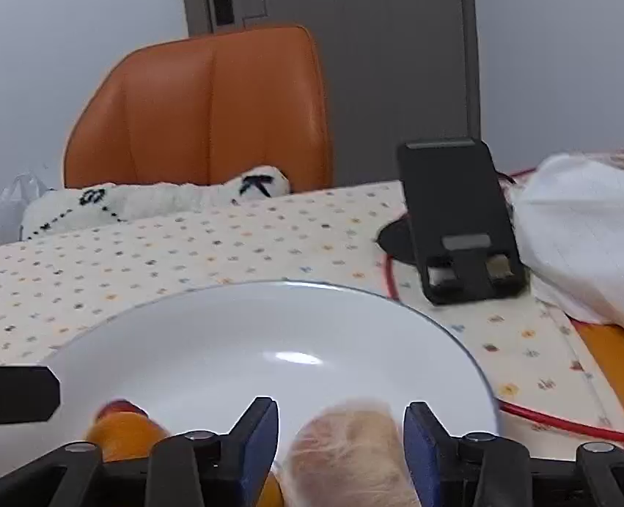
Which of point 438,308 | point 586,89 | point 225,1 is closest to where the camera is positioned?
point 438,308

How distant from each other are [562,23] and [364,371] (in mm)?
1150

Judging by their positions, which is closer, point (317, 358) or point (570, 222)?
point (317, 358)

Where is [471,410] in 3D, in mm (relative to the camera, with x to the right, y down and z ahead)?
(57, 56, 185)

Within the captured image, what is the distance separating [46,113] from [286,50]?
1.226 metres

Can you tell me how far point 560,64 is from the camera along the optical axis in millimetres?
1119

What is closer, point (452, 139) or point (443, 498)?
point (443, 498)

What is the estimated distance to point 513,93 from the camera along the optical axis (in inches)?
55.43

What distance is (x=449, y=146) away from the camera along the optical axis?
1.174 ft

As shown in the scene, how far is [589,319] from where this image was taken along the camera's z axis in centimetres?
27.5

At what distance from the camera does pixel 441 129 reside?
5.682 feet

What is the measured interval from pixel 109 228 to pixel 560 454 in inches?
17.78

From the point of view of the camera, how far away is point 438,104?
1.696 metres

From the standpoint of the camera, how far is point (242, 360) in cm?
26.6

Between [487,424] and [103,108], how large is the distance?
832 mm

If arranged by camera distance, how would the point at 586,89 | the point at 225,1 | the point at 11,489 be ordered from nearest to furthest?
the point at 11,489, the point at 586,89, the point at 225,1

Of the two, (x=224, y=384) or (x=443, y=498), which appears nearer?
(x=443, y=498)

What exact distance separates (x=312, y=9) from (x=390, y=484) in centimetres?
163.7

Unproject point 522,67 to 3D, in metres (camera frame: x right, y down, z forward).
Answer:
(0.553, -0.502, 1.328)

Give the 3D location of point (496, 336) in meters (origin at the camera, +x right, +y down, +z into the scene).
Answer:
(0.097, 0.043, 0.276)

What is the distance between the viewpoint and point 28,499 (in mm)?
74

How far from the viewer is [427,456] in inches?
4.08

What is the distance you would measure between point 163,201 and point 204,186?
0.062 metres
